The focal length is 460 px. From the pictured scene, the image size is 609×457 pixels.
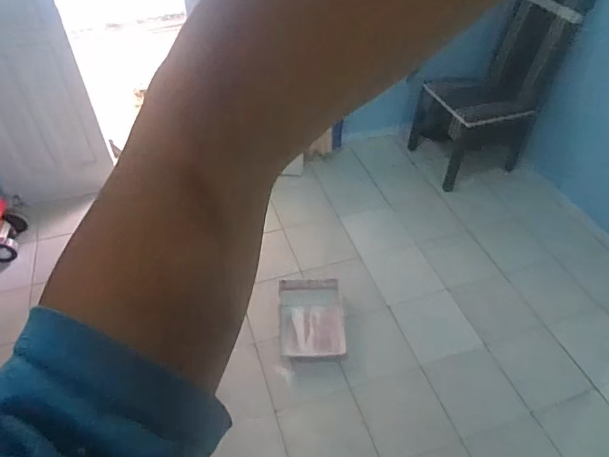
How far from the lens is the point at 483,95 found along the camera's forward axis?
8.005ft

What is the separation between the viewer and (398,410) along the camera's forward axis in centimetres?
169.4

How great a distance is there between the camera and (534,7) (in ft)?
7.329

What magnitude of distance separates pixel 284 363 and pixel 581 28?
78.59 inches

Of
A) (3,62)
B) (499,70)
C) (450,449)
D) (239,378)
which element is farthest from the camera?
(499,70)

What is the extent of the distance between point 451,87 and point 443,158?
38.7 cm

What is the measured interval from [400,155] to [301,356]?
137.2cm

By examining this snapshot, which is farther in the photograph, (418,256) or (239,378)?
(418,256)

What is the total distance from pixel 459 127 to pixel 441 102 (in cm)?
17.0

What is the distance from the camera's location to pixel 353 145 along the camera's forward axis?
273.1cm

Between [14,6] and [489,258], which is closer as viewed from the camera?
[14,6]

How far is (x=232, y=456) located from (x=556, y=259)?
1.682 metres

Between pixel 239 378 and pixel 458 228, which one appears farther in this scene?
pixel 458 228

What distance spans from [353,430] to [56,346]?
5.447 ft

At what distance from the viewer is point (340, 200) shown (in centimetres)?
252.6

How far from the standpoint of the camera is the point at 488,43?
7.702 ft

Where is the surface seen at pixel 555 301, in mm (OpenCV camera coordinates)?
(1124, 327, 2049)

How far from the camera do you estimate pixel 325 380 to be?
1.795m

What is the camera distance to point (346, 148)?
2733mm

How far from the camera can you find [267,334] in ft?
6.292

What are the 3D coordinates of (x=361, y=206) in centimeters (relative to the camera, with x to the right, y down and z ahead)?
(31.6, -12.3, 251.6)

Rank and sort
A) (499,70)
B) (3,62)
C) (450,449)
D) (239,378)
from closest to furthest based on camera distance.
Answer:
(450,449) → (239,378) → (3,62) → (499,70)

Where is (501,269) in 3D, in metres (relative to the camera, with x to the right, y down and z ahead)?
(0.964, 0.202, 2.237)
